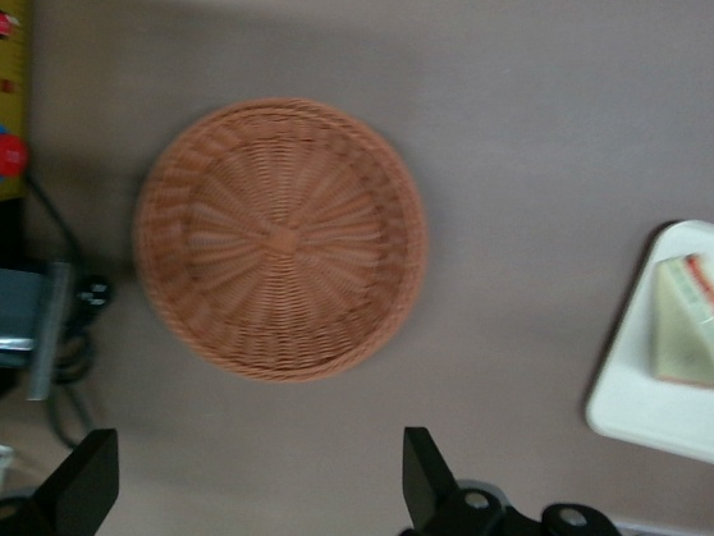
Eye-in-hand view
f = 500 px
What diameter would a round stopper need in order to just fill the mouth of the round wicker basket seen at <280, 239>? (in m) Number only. 0.273
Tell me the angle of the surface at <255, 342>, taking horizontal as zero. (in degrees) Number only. 51
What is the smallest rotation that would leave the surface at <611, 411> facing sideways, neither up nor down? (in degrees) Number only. 89
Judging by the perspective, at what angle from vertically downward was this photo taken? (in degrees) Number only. 15
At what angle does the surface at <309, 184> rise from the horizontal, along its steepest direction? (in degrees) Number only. 1
